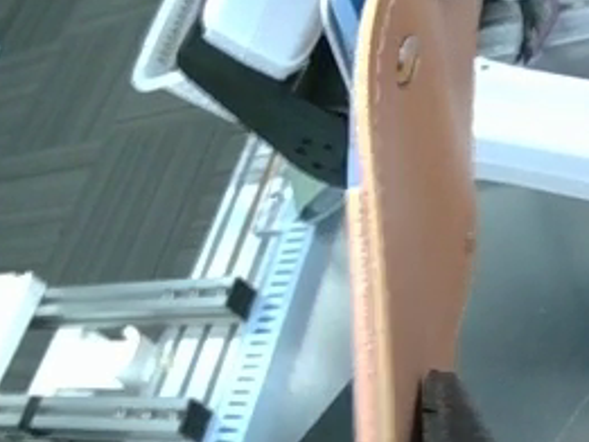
The image puts the spot at (125, 420) at a depth of 0.792 m.
Of the spot at (77, 319) and the spot at (66, 71), the one in front from the camera's view is the spot at (77, 319).
Between the spot at (77, 319) and the spot at (53, 264), the distance is 1.783 m.
